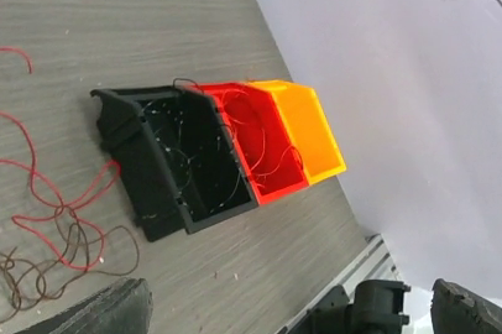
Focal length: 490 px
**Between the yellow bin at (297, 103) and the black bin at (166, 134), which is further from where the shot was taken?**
The yellow bin.

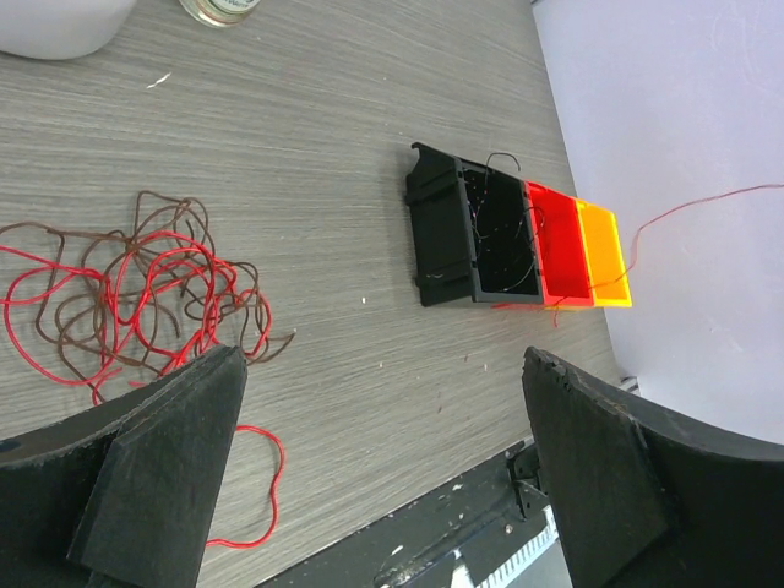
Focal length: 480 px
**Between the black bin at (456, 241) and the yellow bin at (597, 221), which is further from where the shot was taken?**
The yellow bin.

